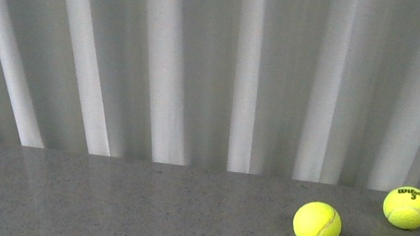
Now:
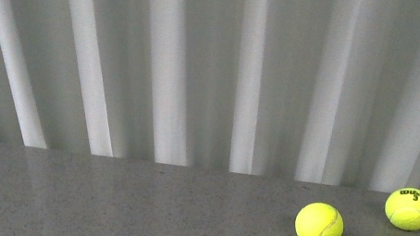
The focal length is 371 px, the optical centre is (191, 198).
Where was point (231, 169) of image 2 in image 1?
[229, 168]
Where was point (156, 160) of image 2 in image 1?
[154, 159]
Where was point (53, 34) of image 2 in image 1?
[49, 33]
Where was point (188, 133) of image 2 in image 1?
[185, 133]
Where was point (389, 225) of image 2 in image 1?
[387, 224]
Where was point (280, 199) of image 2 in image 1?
[278, 198]
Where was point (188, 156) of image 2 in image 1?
[185, 156]
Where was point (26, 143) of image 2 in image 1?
[23, 143]
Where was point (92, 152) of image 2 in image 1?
[90, 151]
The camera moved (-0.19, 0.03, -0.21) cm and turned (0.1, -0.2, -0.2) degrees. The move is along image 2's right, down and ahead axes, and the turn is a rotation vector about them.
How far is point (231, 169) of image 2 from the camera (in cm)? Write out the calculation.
Match in image 1: (229, 168)
Lens distortion: small
With the camera's turn undone = (229, 168) rotated by (-0.1, 0.2, 0.2) degrees = (230, 169)
Disparity in x = 230 - 231 = -1 px, too small to triangulate
Depth ≈ 74.6 cm
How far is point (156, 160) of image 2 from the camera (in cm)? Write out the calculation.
Match in image 1: (154, 159)
Lens distortion: small
With the camera's turn undone = (154, 159) rotated by (-0.1, 0.2, 0.2) degrees = (155, 160)
Disparity in x = 155 - 156 = -1 px, too small to triangulate
Depth ≈ 77.4 cm
